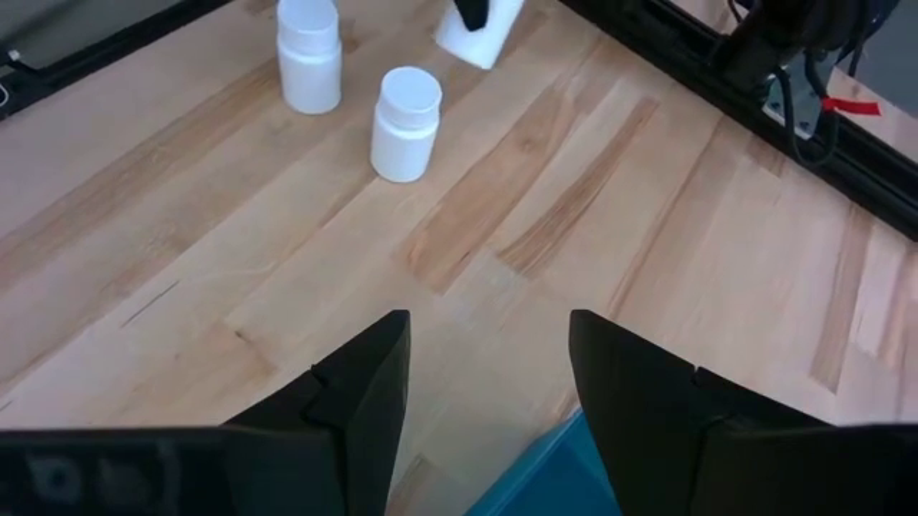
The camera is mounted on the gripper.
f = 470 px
Query: what's the forward distance to the bottle at (481, 35) from the fingertips along the gripper's pointing direction
Result: 215 mm.
